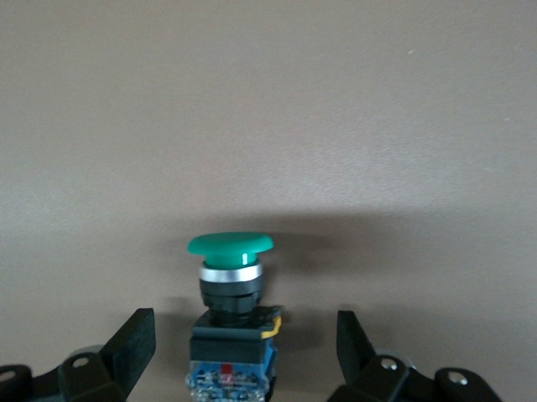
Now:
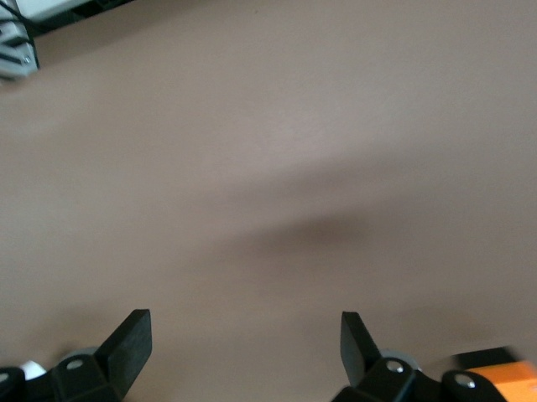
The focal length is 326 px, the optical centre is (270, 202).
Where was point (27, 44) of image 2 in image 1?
out of view
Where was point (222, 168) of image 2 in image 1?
[164, 208]
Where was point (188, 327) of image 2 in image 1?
out of view
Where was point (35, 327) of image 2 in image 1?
out of view
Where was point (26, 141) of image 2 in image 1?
out of view
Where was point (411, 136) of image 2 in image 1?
out of view
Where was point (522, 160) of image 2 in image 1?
out of view
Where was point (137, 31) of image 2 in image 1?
out of view
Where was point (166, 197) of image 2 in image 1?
[20, 241]
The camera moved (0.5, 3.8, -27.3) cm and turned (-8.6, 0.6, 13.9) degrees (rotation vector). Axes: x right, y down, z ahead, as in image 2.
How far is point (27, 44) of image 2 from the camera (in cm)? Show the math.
In image 1: out of view, so can't triangulate
Estimated depth ≈ 44.5 cm
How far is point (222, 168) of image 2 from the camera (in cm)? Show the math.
In image 1: (164, 208)
Lens distortion: small
Without the rotation = (164, 208) rotated by (8.6, -0.6, -13.9) degrees = (159, 185)
Disparity in x = 159 - 222 = -63 px
Pixels from centre = 159 - 270 = -111 px
Depth = (focal length · move right - pixels from centre · move ahead) / disparity = (326 · 0.5 - (-111) · (-27.3)) / (-63) = (163 - 3030.3) / (-63) = -2867.3 / (-63) = 45.5 cm
